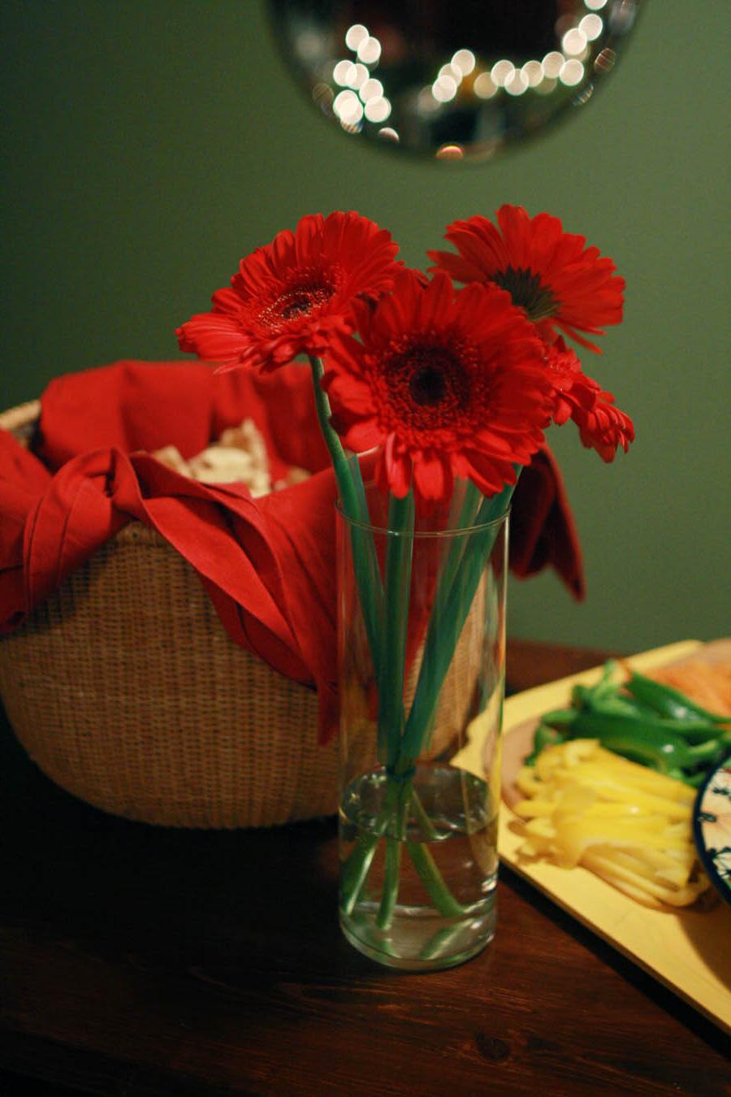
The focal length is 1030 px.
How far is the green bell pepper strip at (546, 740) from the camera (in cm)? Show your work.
Edges: (556, 727), (525, 763)
True size ≈ 3.7 cm
Size in pixels = sqrt((556 - 525)^2 + (763 - 727)^2) = 48 px
Depth = focal length * true size / size in pixels = 1030 * 3.7 / 48 = 79.4 cm
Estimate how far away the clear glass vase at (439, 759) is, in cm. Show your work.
Edges: (435, 514), (432, 970)
True size ≈ 27.1 cm
Size in pixels = sqrt((435 - 432)^2 + (970 - 514)^2) = 456 px
Depth = focal length * true size / size in pixels = 1030 * 27.1 / 456 = 61.2 cm
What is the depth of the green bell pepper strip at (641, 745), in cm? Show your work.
Edges: (570, 731), (730, 746)
True size ≈ 12.4 cm
Size in pixels = sqrt((730 - 570)^2 + (746 - 731)^2) = 161 px
Depth = focal length * true size / size in pixels = 1030 * 12.4 / 161 = 79.3 cm
